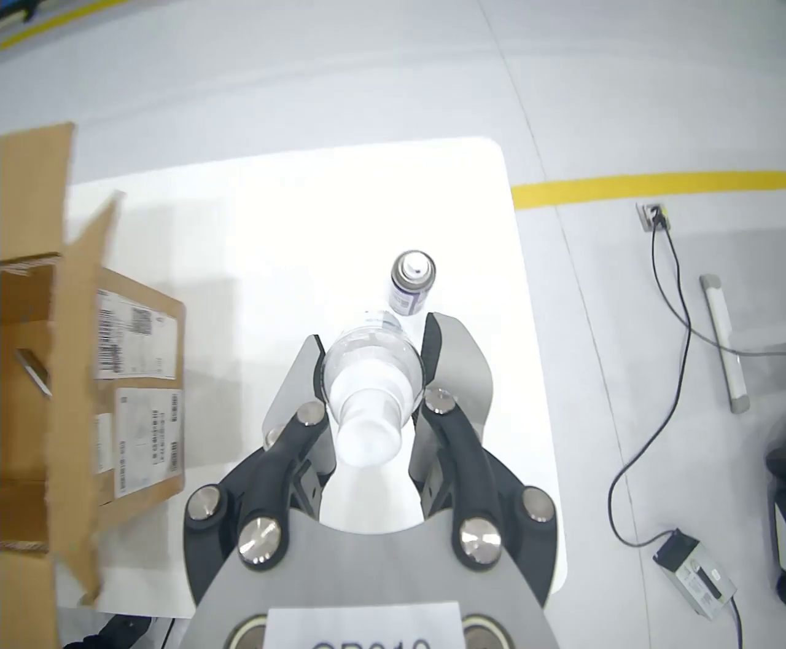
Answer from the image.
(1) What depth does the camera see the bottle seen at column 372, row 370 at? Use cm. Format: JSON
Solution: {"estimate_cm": 8.9}
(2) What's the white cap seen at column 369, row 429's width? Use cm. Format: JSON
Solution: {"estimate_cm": 1.6}
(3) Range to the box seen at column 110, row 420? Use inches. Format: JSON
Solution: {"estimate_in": 9.8}
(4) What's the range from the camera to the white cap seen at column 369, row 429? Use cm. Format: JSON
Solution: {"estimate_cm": 7.5}
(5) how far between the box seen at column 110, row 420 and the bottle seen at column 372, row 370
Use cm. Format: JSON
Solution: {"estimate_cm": 29.4}
